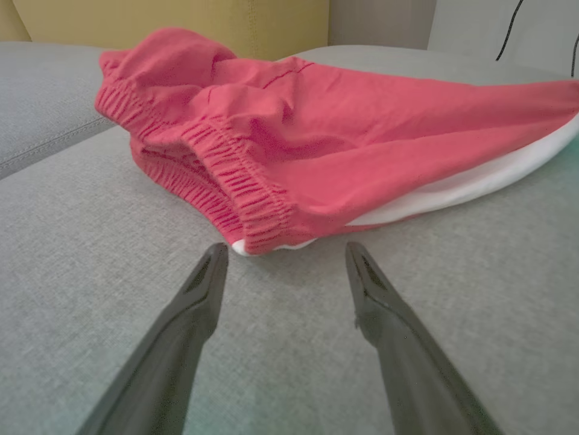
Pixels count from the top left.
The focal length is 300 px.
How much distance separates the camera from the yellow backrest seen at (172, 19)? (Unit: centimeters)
66.2 centimeters
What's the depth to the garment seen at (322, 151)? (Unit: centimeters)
18.9 centimeters
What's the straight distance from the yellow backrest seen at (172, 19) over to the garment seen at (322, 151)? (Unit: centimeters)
68.1 centimeters
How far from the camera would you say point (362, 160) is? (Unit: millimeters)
175 millimeters
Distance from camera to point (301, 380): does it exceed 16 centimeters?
no
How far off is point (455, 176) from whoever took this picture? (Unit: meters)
0.178 meters
